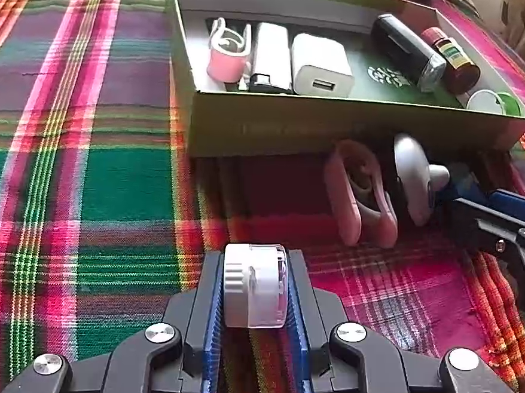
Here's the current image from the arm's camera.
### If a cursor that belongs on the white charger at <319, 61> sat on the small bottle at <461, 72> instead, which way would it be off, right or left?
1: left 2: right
2: right

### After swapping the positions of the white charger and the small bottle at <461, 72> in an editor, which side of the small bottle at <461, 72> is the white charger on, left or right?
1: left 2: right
2: right

